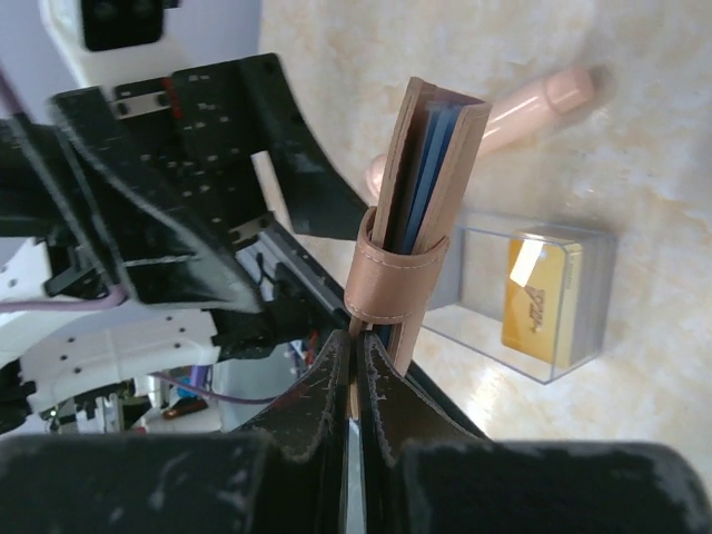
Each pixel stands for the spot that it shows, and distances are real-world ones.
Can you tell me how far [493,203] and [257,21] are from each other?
1.709 feet

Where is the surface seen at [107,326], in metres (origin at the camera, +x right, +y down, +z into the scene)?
(-0.290, 0.070, 0.567)

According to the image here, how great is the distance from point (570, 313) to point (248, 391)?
0.764 m

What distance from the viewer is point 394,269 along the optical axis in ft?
0.417

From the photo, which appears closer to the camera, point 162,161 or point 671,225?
point 162,161

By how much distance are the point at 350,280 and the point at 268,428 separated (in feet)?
0.222

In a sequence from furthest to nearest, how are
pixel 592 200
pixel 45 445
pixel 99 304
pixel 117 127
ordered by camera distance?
pixel 99 304 > pixel 592 200 > pixel 117 127 > pixel 45 445

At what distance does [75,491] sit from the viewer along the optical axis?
0.101ft

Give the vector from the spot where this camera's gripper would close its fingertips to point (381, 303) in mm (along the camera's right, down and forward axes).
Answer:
(7, -12, -16)

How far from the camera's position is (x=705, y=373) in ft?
0.937

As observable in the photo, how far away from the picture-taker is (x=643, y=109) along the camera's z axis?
293 mm

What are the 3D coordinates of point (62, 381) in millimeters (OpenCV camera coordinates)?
(-301, 117, 498)

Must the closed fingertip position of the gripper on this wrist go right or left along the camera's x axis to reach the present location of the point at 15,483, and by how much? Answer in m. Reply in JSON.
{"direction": "left", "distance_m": 0.022}

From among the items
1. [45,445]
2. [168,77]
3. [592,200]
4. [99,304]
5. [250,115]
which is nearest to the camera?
[45,445]

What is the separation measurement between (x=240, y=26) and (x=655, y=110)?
0.615 meters

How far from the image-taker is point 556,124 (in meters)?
0.342

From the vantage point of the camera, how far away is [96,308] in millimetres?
360

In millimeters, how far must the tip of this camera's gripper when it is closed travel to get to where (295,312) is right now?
521

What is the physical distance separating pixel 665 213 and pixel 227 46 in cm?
64.9

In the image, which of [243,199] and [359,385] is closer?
[359,385]

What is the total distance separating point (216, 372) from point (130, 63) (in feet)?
3.154

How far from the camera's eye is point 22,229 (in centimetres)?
29.8

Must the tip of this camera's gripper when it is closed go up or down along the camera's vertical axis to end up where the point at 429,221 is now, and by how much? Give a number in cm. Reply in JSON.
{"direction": "up", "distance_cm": 3.3}

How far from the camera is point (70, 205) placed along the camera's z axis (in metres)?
0.217

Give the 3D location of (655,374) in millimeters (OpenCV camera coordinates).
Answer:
(199, 71, 310)

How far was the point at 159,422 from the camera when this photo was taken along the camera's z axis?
105.6 centimetres

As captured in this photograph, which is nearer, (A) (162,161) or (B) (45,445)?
(B) (45,445)
